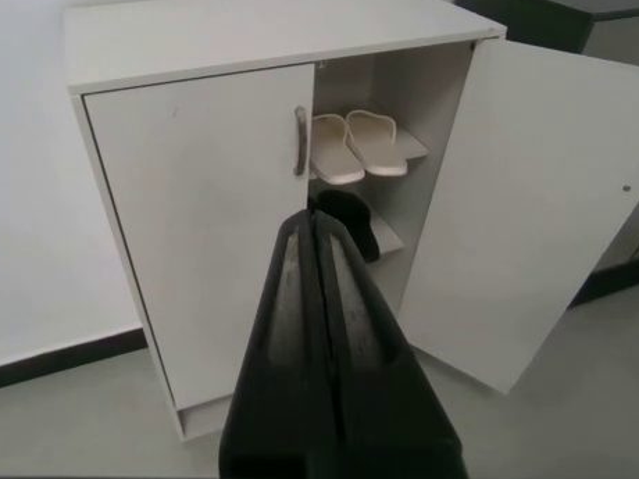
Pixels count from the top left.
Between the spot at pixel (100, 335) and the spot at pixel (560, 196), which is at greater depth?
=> spot at pixel (100, 335)
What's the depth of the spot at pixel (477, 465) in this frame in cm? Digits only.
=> 103.6
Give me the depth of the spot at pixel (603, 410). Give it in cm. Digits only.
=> 119.6
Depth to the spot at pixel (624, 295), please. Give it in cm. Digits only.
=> 145.6
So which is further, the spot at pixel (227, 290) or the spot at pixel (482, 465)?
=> spot at pixel (482, 465)
